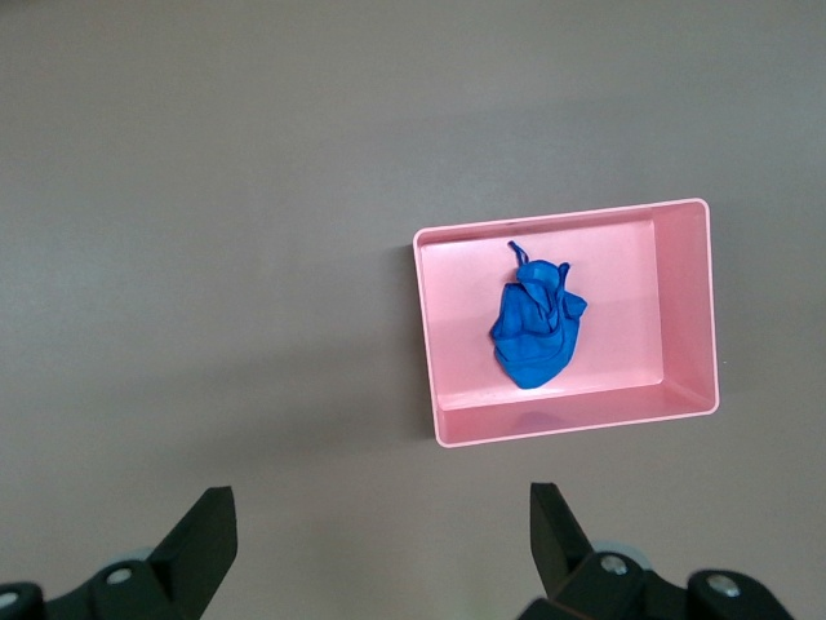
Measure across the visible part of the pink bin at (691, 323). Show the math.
Physical size ~ 34.1 cm
Edge pixels: (425, 339), (713, 307)
Apparent size = sqrt((713 - 425)**2 + (339 - 307)**2) = 290 px
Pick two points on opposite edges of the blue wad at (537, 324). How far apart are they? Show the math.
Physical size ~ 16.2 cm
Edge pixels: (524, 388), (550, 263)
Apparent size = sqrt((550 - 524)**2 + (388 - 263)**2) = 128 px
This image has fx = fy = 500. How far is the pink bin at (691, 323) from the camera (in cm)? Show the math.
Depth = focal length * physical size / apparent size = 500 * 34.1 / 290 = 58.8 cm
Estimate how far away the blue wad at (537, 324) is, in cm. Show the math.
Depth = focal length * physical size / apparent size = 500 * 16.2 / 128 = 63.3 cm
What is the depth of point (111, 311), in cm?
63.5
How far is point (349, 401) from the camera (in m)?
0.656
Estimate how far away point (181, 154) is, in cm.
61.5
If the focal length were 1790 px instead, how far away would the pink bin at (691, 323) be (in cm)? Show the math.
Depth = focal length * physical size / apparent size = 1790 * 34.1 / 290 = 210.5 cm
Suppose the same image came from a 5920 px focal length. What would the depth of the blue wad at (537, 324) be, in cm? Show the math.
Depth = focal length * physical size / apparent size = 5920 * 16.2 / 128 = 749.2 cm
